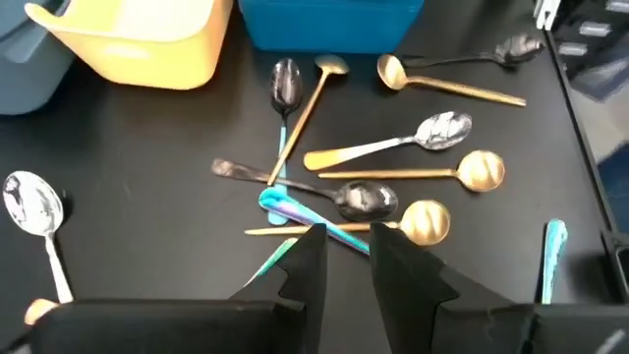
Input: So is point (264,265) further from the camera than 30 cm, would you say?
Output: no
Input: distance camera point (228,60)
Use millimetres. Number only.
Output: 348
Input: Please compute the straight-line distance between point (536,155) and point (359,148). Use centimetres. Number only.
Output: 18.9
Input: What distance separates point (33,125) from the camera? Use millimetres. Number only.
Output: 299
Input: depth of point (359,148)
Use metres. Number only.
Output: 0.314
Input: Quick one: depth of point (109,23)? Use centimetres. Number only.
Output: 33.2
